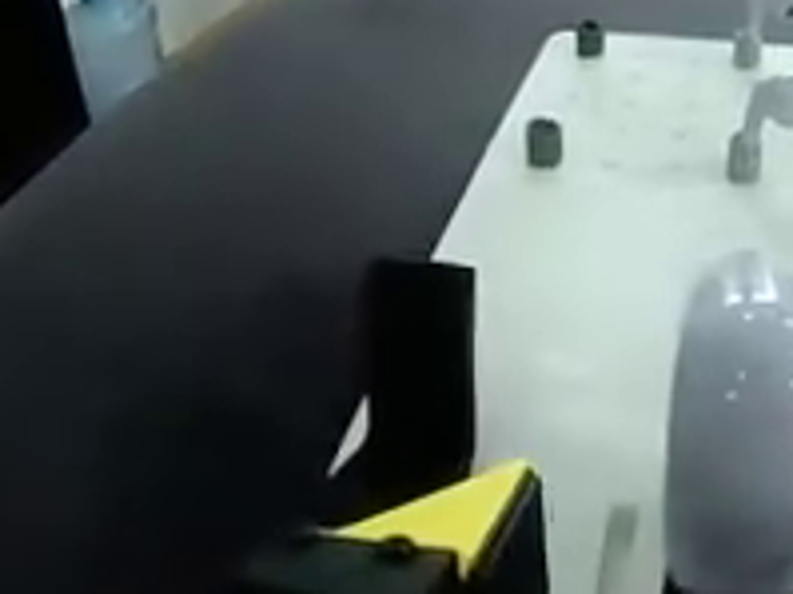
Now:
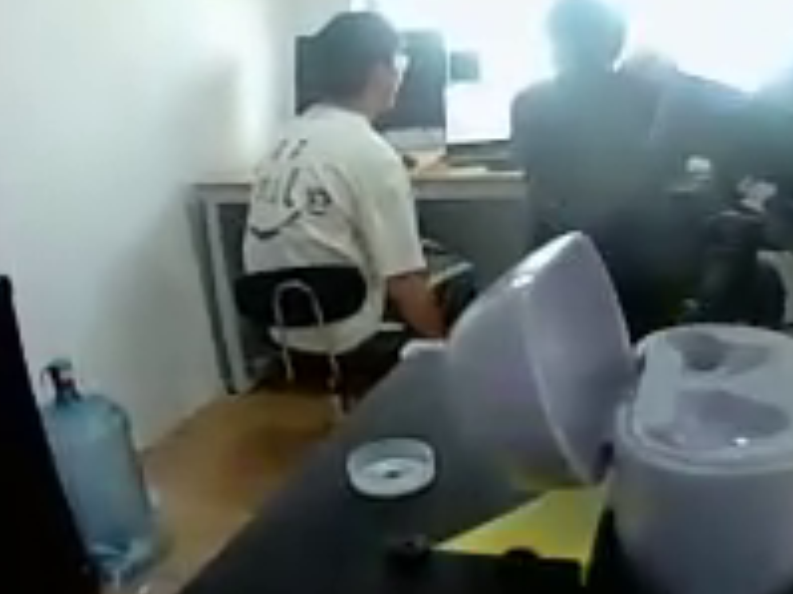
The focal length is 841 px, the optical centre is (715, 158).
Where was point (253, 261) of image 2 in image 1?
out of view
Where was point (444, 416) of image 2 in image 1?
out of view
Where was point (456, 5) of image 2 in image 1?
out of view
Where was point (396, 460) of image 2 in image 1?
out of view
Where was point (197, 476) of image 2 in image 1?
hidden
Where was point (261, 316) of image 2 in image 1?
out of view
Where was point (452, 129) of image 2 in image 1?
out of view
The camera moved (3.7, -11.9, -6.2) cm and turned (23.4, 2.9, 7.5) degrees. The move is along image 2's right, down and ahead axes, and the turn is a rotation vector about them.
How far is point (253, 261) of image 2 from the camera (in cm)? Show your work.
In image 1: out of view, so can't triangulate
Estimated depth ≈ 159.9 cm
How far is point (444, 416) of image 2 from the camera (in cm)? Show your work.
In image 1: out of view, so can't triangulate
Estimated depth ≈ 60.4 cm
